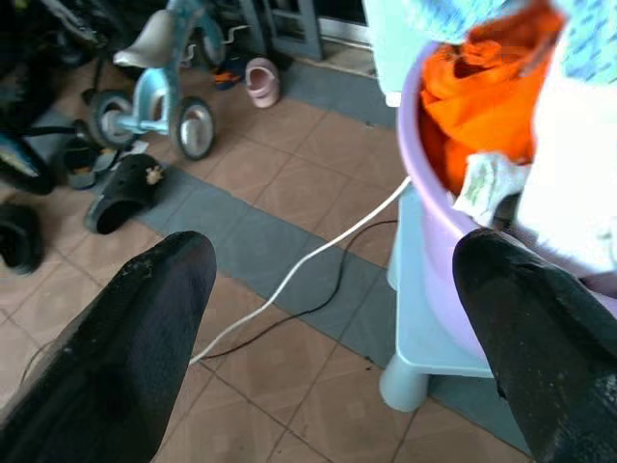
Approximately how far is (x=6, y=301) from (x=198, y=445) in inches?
25.68

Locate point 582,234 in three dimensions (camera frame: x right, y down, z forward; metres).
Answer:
(0.147, 0.003, 0.211)

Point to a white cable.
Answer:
[290,274]

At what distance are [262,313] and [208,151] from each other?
509 millimetres

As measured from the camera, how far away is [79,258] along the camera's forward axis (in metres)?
1.026

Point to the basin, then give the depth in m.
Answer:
[434,211], 0.252 m

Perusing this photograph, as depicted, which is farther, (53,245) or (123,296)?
(53,245)

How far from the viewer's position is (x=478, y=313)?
3.45 inches

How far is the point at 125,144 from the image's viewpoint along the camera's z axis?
1.154 metres

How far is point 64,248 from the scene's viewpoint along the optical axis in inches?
41.41

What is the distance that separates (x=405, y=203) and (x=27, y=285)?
0.994 m

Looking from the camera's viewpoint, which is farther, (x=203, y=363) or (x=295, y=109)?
(x=295, y=109)

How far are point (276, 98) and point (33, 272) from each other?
817 mm

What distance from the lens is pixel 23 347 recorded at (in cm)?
93.2

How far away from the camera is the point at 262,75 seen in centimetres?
116.4

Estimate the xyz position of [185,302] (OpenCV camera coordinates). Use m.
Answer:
(-0.026, 0.015, 0.082)

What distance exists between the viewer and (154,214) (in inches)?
41.37

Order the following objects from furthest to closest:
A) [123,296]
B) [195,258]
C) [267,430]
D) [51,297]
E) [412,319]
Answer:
[51,297] > [267,430] > [412,319] > [195,258] > [123,296]

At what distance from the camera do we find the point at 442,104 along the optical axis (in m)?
0.274
